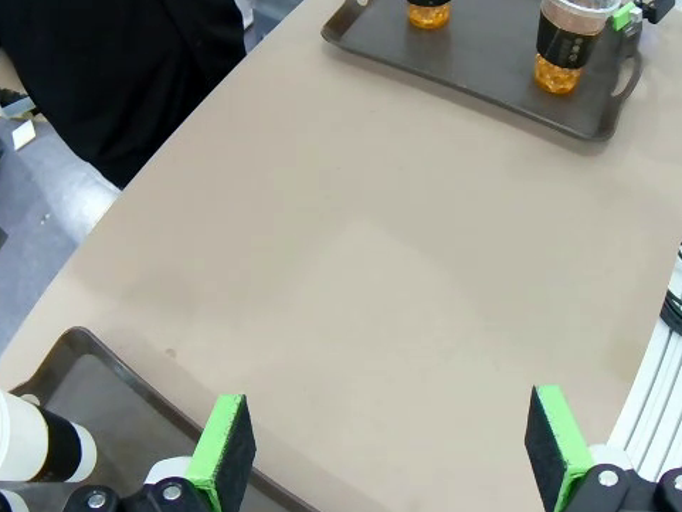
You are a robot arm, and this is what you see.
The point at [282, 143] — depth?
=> ~58.8 centimetres
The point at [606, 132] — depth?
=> ~52.5 centimetres
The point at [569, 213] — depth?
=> ~51.2 centimetres
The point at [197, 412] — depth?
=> ~46.7 centimetres
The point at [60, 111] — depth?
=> ~61.4 centimetres
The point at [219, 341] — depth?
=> ~49.6 centimetres
